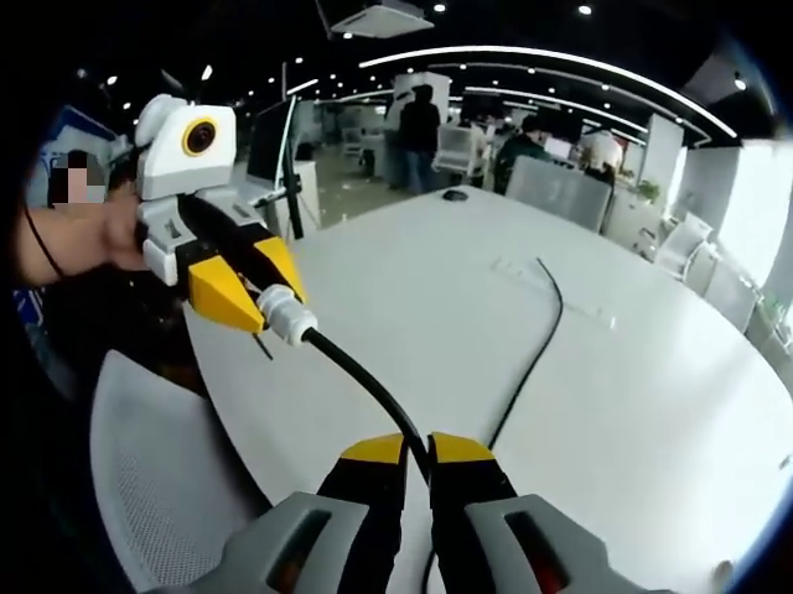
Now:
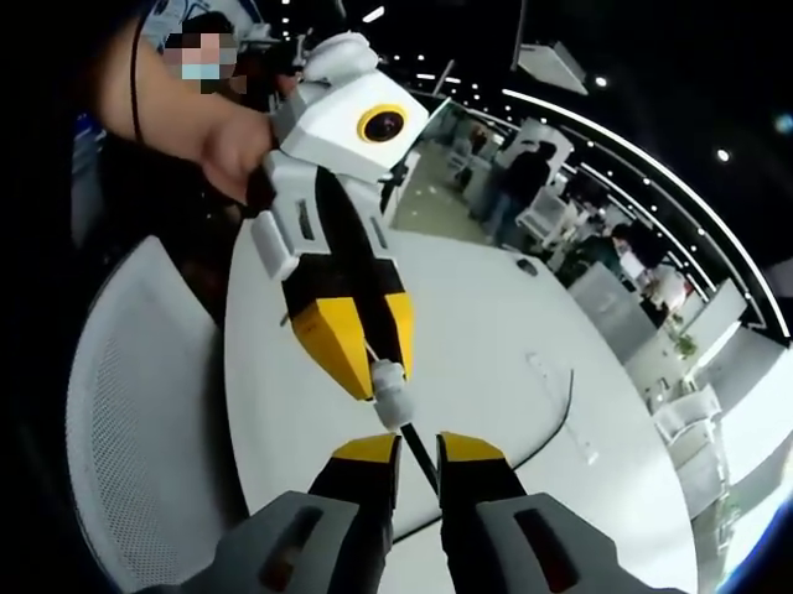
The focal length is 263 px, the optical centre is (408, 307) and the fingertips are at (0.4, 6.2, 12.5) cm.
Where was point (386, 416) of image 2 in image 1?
[282, 331]
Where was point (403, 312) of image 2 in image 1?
[277, 251]
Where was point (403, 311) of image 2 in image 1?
[276, 250]
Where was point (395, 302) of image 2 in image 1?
[266, 246]
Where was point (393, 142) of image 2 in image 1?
[216, 144]
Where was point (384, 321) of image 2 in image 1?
[260, 263]
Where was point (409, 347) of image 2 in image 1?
[293, 273]
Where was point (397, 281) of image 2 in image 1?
[265, 233]
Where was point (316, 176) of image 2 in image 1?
[178, 202]
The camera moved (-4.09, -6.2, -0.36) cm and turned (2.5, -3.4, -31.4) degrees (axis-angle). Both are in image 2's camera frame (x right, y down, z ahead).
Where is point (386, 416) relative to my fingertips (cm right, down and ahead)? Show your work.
In image 1: (282, 331)
Lens distortion: too large to triangulate
Estimated depth: about 11.3 cm
Right of the camera: about -1.0 cm
Down from the camera: about 5.0 cm
From the fingertips = (right, down, depth) - fingertips = (-1.0, 5.0, 11.3) - (0.4, 6.2, 12.5) = (-1.4, -1.2, -1.2) cm
Between the fingers? maybe
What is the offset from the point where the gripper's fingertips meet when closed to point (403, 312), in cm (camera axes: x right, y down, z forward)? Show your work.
In image 1: (277, 251)
Lens distortion: too large to triangulate
Estimated depth: about 14.0 cm
Right of the camera = (x - centre x) * depth / focal length = (403 - 408) * 14.0 / 263 = -0.3 cm
Down from the camera = (y - centre y) * depth / focal length = (312 - 307) * 14.0 / 263 = 0.3 cm
From the fingertips = (right, down, depth) - fingertips = (-0.3, 0.3, 14.0) - (0.4, 6.2, 12.5) = (-0.7, -5.9, 1.5) cm
Between the fingers? no
